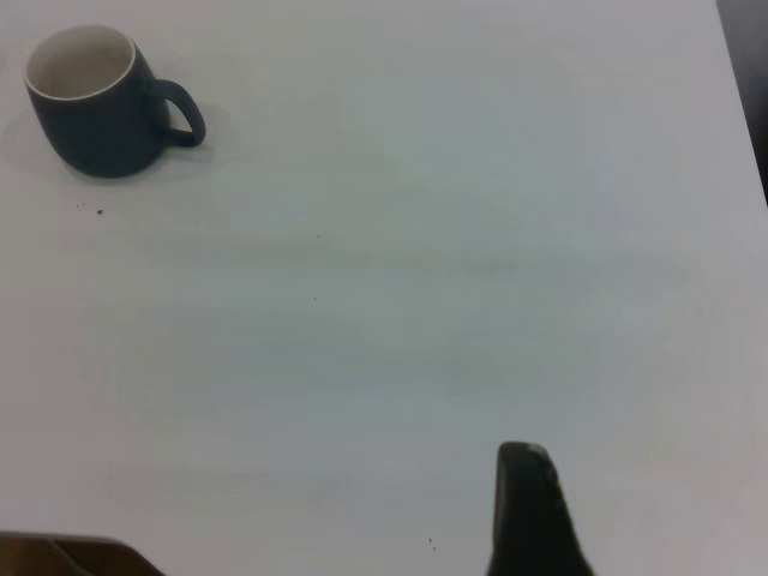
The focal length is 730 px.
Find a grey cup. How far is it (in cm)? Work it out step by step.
Position in the image: (96, 102)
Edges: (42, 127), (154, 77)
Size in the image = √((154 - 42)² + (127 - 77)²) = 123 px
Actual size ≈ 9.0 cm
Distance from the camera = focal length · actual size / size in the image = 730 · 9.0 / 123 = 53.4 cm
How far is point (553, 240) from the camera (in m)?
0.551
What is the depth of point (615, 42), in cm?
65.3
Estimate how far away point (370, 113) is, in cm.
61.9
